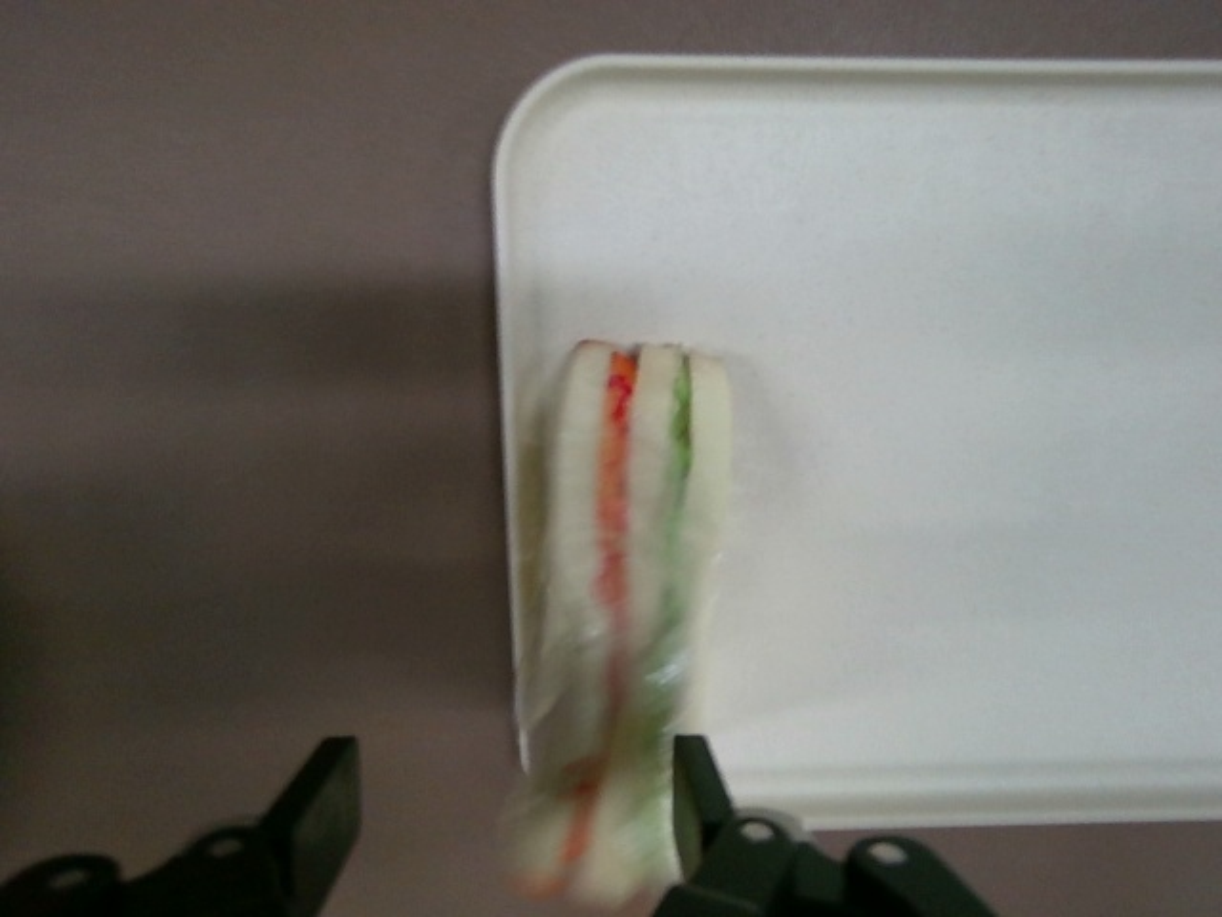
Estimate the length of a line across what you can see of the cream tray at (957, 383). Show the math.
Physical size ≈ 27.6 cm
Opposite edges: (857, 60), (857, 826)
Size in the image = 826 - 60 = 766 px
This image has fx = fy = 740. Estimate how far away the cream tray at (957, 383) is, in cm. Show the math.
Depth = focal length × physical size / size in the image = 740 × 27.6 / 766 = 26.7 cm
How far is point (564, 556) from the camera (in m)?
0.201
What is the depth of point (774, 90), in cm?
22.4
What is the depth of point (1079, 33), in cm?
22.3
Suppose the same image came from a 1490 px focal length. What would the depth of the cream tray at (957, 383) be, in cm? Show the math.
Depth = focal length × physical size / size in the image = 1490 × 27.6 / 766 = 53.7 cm
